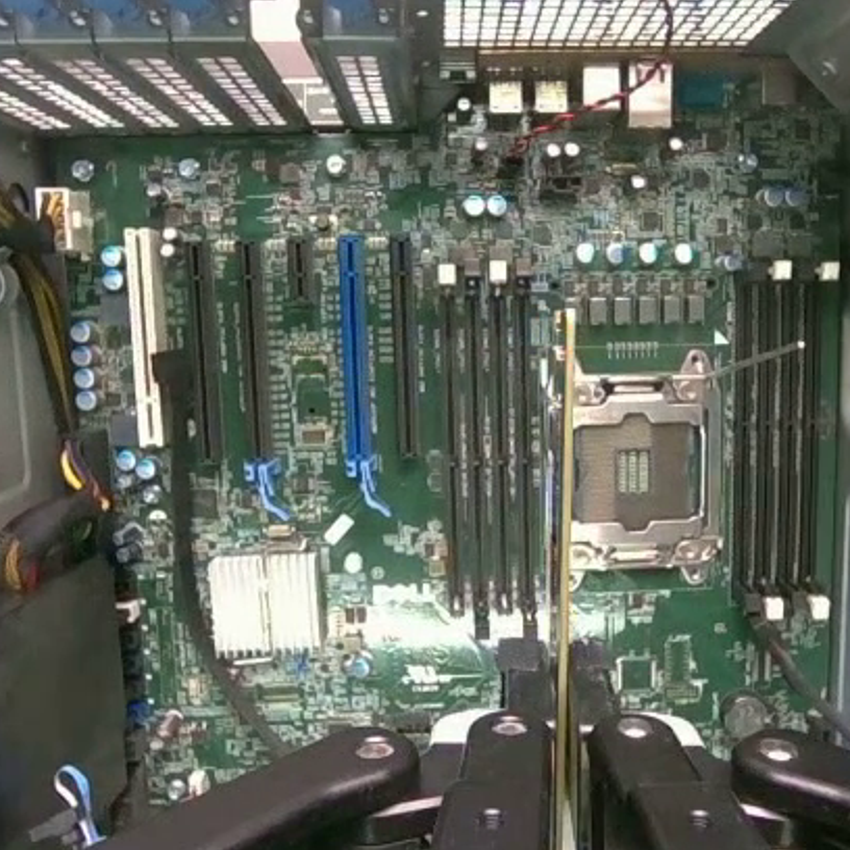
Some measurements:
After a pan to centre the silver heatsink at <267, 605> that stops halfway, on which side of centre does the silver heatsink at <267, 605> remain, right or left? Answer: left
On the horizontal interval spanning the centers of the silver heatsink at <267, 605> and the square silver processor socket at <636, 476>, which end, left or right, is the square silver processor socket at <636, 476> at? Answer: right
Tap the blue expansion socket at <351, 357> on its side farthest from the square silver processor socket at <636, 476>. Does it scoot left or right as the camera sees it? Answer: right
